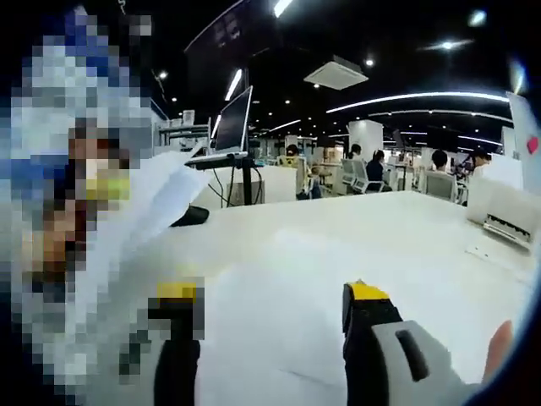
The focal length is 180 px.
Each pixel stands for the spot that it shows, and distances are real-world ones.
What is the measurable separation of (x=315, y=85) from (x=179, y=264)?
430.6 centimetres

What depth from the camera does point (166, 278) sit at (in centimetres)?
16.7

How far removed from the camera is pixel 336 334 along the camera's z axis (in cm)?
10.5

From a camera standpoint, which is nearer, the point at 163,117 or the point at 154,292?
the point at 154,292

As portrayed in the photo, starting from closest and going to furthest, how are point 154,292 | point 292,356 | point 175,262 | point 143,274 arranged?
1. point 292,356
2. point 154,292
3. point 143,274
4. point 175,262

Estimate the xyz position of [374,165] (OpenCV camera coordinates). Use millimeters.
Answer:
(1721, -671, 2564)

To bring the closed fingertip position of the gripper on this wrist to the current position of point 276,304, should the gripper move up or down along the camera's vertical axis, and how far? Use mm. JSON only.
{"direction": "down", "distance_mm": 35}

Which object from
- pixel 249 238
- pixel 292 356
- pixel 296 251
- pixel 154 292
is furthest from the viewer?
pixel 249 238

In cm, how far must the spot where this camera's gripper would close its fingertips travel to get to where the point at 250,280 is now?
6.7

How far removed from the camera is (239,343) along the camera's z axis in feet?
0.33

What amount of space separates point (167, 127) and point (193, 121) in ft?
2.29

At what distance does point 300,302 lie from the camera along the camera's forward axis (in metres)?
0.15

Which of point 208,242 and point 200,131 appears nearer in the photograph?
point 208,242

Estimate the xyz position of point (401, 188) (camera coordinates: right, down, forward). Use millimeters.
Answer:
(2555, -339, 2804)

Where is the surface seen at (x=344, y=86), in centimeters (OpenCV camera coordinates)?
(147.8, -239.7, 277.1)

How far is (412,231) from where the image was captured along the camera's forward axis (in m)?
0.28

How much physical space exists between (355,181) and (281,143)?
2809mm

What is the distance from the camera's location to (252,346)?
9.9cm

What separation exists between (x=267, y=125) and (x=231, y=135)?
4.79m

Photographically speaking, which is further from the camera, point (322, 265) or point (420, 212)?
point (420, 212)

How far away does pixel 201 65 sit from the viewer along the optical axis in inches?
92.76

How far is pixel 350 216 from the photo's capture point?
15.11 inches

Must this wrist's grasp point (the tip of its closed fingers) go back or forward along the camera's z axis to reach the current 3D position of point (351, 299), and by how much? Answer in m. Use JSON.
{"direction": "back", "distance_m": 0.045}

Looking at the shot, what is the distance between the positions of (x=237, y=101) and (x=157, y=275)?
0.68 meters

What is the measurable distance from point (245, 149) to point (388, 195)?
1.954ft

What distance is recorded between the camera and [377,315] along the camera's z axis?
61mm

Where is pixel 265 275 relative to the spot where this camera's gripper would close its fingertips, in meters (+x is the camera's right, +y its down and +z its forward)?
(-0.018, 0.023, 0.062)
